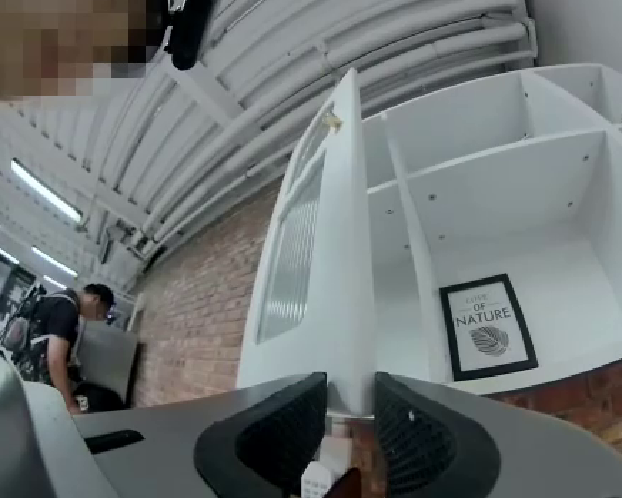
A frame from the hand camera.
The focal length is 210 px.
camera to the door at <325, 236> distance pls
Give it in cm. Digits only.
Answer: 16.1
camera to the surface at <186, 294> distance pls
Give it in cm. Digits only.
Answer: 147.8
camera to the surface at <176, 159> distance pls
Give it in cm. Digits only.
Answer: 185.8
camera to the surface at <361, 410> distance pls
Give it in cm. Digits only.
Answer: 9.2
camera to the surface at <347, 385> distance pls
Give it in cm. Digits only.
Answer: 10.0
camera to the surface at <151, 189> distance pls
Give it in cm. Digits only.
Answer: 217.1
